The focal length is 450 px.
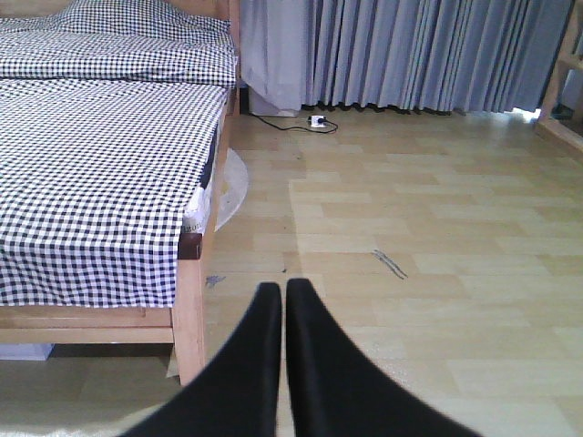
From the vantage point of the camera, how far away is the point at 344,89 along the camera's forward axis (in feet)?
10.32

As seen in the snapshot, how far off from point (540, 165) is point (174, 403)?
290.2 cm

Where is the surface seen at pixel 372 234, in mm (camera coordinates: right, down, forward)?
(370, 143, 1854)

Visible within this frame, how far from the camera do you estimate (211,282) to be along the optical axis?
1.53m

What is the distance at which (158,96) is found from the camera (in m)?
1.68

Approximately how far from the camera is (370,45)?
299.4 centimetres

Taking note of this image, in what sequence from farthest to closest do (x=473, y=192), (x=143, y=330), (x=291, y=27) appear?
(x=291, y=27), (x=473, y=192), (x=143, y=330)

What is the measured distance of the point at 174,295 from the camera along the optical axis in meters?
1.01

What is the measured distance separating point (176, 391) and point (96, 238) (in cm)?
46.9

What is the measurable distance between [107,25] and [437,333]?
205.5 centimetres

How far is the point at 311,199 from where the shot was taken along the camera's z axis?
207.6 centimetres

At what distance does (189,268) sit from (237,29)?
6.816 feet

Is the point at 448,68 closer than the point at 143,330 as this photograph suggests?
No

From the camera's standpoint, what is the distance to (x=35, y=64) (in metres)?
1.75

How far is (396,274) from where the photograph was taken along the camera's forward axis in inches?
64.38

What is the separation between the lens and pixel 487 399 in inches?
47.13

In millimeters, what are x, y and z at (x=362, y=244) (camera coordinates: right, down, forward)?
(317, 178, 1789)

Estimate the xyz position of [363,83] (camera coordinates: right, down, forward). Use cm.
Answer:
(55.9, -80.4, 312.6)

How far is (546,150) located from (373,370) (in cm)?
313.6

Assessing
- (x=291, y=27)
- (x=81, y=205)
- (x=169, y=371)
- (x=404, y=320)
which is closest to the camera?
(x=81, y=205)

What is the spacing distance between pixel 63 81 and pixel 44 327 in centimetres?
108.3

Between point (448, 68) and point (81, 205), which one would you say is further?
point (448, 68)
